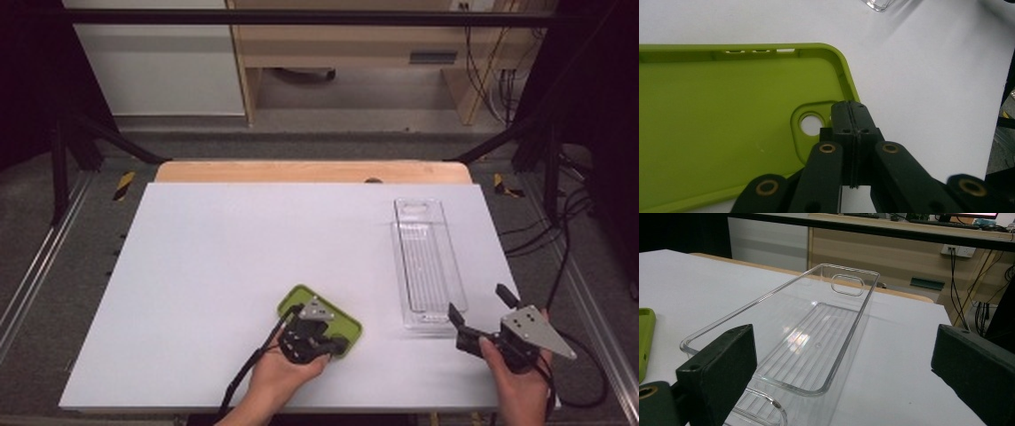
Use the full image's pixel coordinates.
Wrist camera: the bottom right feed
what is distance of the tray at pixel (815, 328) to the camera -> 280 millimetres.
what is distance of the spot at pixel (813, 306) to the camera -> 340 millimetres.
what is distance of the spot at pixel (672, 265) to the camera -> 487 millimetres.
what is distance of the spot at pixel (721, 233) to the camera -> 1462 millimetres.
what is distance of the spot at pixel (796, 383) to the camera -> 191 millimetres.
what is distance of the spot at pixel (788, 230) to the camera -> 1504 millimetres.
